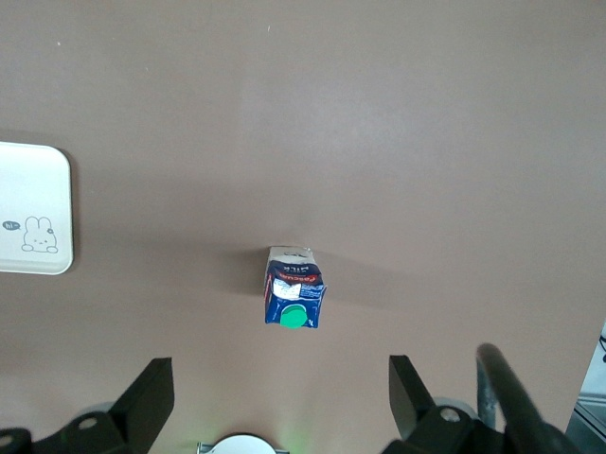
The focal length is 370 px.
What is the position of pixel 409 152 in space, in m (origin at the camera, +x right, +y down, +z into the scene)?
(0.180, -0.131, 0.631)

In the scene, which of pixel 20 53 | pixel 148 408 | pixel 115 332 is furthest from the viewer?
pixel 115 332

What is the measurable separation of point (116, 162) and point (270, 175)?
25.6 cm

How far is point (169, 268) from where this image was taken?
2.141ft

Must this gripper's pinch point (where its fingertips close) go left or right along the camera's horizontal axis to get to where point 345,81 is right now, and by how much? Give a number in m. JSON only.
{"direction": "right", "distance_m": 0.076}

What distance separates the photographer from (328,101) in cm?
60.6

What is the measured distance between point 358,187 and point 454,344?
370mm

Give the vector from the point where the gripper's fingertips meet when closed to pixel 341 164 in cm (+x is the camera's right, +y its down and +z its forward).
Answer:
(7.2, -17.0, 46.6)

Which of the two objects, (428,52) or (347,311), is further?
(347,311)

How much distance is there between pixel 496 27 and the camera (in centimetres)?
59.4

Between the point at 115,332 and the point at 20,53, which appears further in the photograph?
the point at 115,332

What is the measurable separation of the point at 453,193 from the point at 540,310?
1.001ft

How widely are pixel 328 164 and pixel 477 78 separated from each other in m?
0.288

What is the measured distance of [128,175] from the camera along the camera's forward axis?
2.012 feet

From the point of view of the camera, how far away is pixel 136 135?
0.601 meters

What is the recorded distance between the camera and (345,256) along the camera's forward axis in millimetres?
666

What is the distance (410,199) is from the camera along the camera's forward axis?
649 millimetres

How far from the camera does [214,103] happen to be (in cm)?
59.7

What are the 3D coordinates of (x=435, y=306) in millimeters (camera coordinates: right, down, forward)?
(248, 150, 698)

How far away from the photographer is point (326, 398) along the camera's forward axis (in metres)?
0.730

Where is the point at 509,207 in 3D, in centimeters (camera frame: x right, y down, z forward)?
(37.2, -3.8, 66.3)

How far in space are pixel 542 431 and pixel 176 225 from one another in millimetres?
616

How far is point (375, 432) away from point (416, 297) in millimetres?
307

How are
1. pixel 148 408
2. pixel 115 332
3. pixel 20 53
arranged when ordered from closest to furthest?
1. pixel 148 408
2. pixel 20 53
3. pixel 115 332

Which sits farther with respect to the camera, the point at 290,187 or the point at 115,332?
the point at 115,332

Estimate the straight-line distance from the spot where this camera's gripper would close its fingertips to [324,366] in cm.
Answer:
59.0

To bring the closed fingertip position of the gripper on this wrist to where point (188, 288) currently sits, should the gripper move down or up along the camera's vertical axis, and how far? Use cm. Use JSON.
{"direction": "down", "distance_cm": 5.0}
